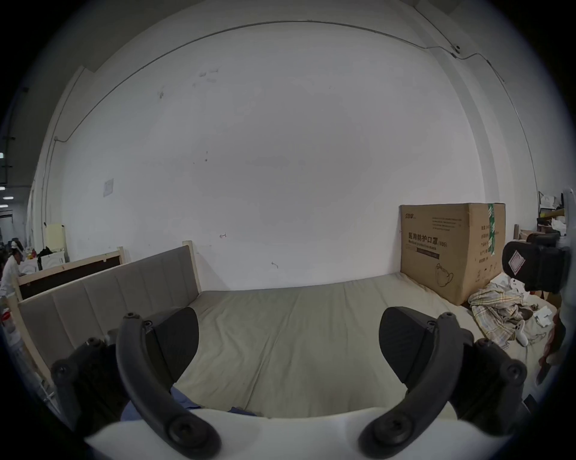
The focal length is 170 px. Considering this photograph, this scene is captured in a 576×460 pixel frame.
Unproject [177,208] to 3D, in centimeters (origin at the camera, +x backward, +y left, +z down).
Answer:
(-109.0, 82.1, -16.9)

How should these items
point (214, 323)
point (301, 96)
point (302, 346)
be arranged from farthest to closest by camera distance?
point (301, 96)
point (214, 323)
point (302, 346)

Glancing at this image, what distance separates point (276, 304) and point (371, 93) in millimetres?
1668

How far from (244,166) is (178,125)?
74.4cm

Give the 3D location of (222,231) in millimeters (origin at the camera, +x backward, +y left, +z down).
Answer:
(-1100, 444, 7)

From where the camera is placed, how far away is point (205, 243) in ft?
3.641

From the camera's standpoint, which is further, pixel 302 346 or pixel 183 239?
pixel 183 239

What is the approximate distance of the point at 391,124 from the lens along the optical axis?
97.7cm

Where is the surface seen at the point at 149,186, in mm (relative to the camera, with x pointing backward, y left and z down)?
(-1078, 1144, -369)

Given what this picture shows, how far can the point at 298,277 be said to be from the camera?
1.116 metres

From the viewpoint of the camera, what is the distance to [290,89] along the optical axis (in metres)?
0.984

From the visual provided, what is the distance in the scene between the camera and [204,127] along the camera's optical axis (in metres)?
1.027

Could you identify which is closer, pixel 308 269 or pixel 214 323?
pixel 214 323

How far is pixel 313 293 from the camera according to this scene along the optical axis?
985 mm

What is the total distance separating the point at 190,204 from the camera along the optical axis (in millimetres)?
1086

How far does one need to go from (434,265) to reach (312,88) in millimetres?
1443

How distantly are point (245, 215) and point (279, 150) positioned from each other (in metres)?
0.480

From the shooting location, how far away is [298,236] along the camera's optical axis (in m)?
1.091

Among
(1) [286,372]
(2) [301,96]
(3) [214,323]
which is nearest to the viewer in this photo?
(1) [286,372]

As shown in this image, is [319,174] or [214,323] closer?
[214,323]

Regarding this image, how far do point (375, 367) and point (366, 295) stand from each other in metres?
0.516

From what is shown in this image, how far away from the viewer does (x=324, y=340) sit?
55.3cm

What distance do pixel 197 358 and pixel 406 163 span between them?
1.654 metres
